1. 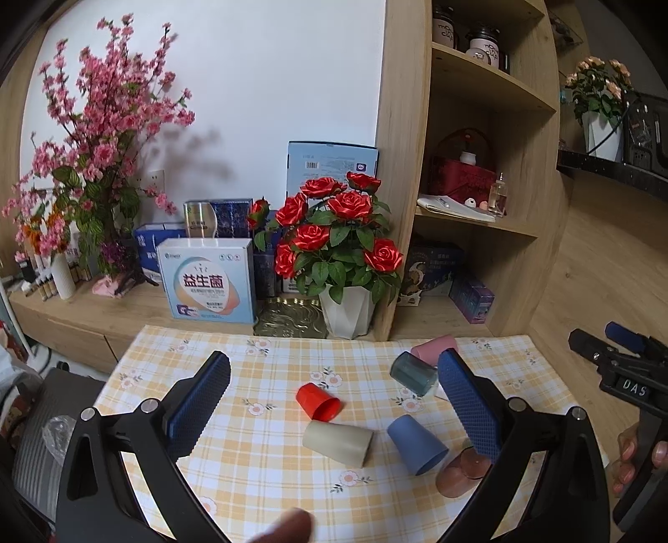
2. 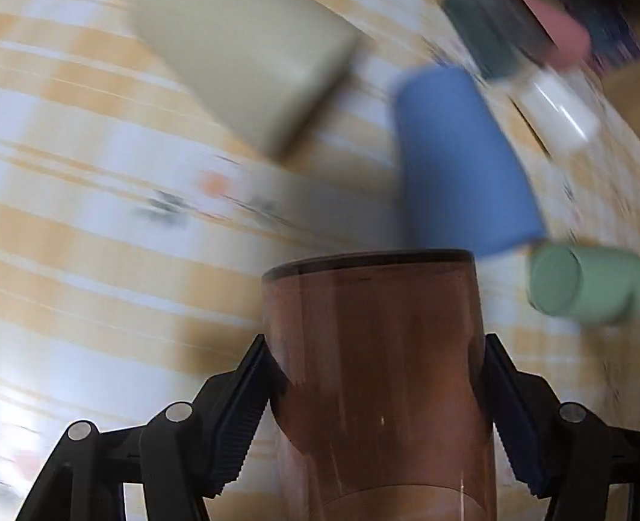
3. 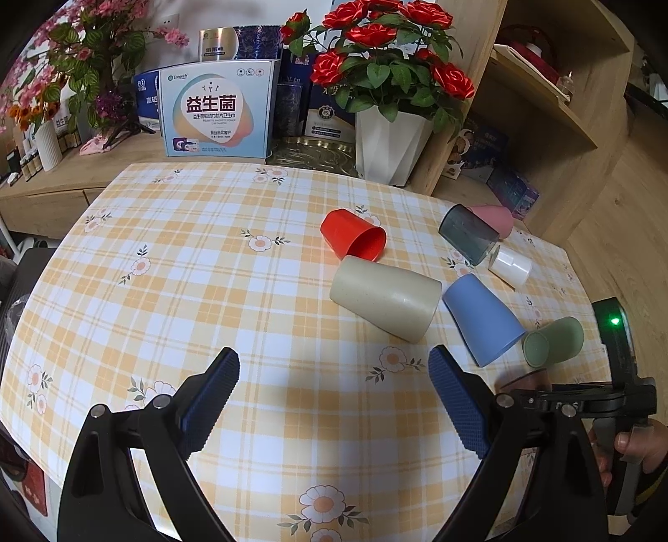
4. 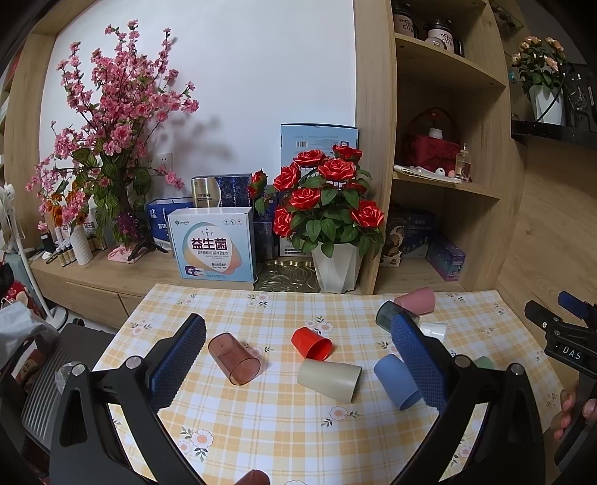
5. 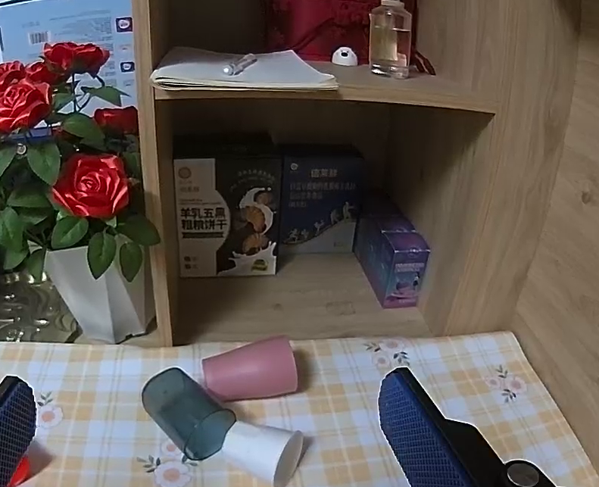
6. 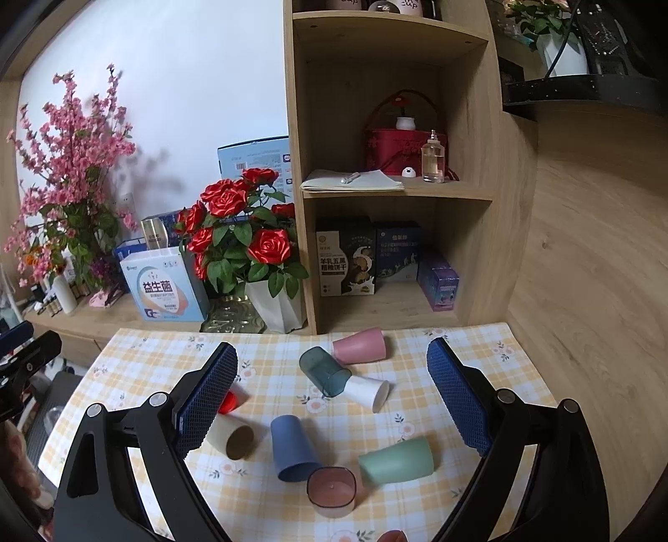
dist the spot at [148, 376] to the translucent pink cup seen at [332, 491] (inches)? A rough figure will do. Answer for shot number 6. Close to 21 in.
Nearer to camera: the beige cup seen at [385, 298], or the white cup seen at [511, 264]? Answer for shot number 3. The beige cup is nearer.
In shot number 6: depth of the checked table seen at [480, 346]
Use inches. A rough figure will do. That's 22 in.
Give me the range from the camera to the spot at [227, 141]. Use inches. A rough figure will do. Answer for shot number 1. That's 29 in.
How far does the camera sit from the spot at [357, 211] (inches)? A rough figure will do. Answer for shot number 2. Its depth is about 8 in.
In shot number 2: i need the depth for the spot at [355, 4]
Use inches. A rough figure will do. Around 9 in.
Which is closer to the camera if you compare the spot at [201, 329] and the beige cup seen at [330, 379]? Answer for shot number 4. The spot at [201, 329], I think.
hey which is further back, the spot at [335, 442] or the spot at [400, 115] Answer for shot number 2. The spot at [400, 115] is farther.
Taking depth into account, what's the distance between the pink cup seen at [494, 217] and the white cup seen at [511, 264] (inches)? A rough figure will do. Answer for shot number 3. Approximately 5 in.
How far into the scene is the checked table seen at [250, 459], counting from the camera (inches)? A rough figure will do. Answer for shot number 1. 13 in, roughly.
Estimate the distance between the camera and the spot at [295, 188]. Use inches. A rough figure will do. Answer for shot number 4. Roughly 20 in from the viewpoint.
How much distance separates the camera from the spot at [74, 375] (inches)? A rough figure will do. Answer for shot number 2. I'd say 5 in.
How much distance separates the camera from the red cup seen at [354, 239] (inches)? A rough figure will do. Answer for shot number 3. It's about 11 in away.
